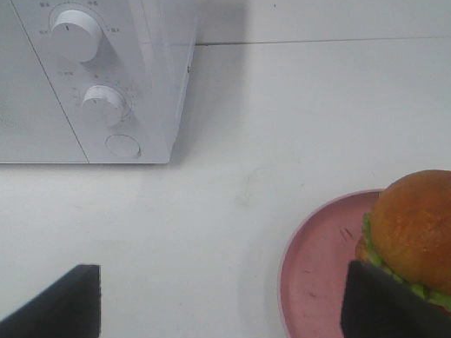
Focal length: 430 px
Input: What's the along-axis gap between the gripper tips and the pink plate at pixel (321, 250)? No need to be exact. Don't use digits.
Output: twenty-five centimetres
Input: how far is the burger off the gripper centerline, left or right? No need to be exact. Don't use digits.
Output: right fifteen centimetres
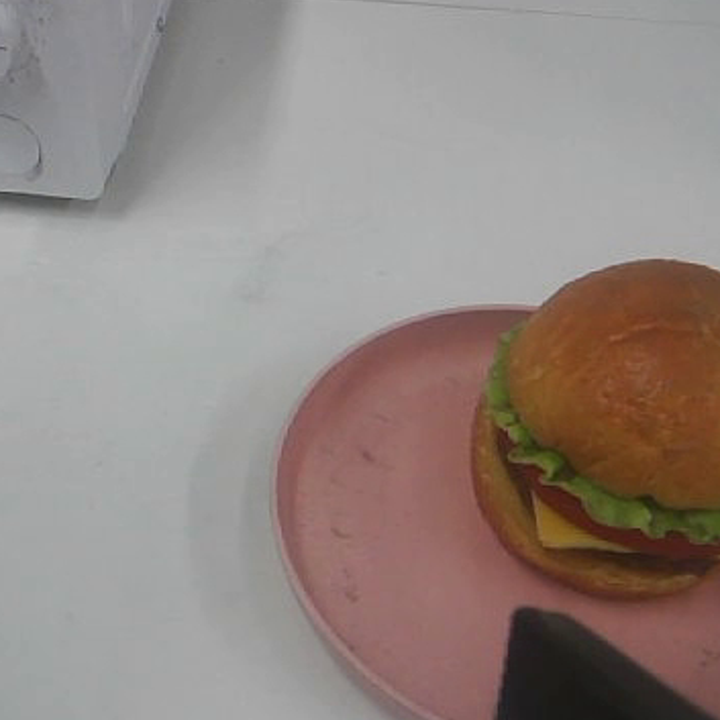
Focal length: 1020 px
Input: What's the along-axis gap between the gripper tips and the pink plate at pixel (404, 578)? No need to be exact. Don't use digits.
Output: twenty-five centimetres
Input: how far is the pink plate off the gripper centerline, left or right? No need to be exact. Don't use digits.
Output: right eight centimetres
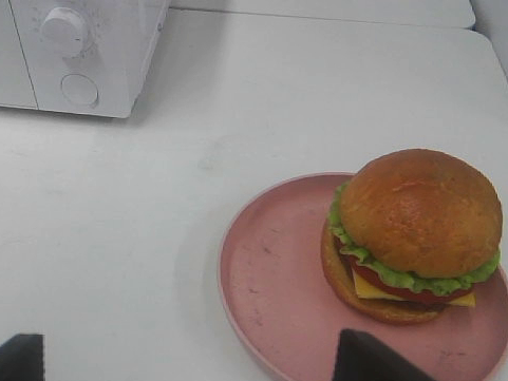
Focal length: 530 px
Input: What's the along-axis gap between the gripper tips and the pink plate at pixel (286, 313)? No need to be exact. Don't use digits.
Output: twenty-five centimetres
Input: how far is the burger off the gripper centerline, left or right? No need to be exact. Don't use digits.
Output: right fifteen centimetres
